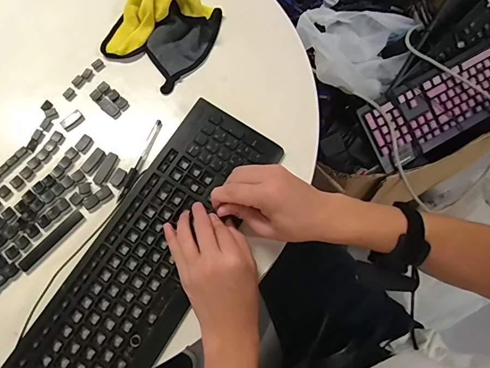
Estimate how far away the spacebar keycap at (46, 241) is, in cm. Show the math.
Opposite edges: (20, 269), (81, 213)
Actual span ≈ 11.1 cm
Span in pixels = √((81 − 20)² + (269 − 213)²) = 83 px
Focal length ≈ 360 px
Depth = focal length × actual span / span in pixels = 360 × 11.1 / 83 = 48.1 cm
